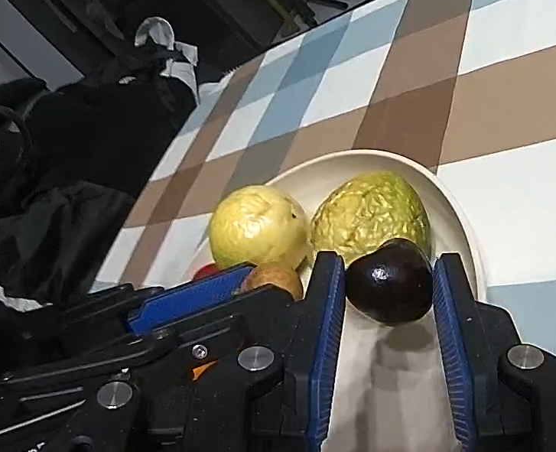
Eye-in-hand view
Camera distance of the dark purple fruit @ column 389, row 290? Looks like 0.116 metres.
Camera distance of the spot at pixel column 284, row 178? Looks like 0.249 metres.
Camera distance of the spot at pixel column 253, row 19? Looks like 1.988 metres.
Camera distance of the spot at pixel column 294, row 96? Looks like 0.373 metres.
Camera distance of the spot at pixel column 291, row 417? Looks like 0.071 metres.
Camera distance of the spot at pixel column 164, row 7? Looks like 1.974 metres.
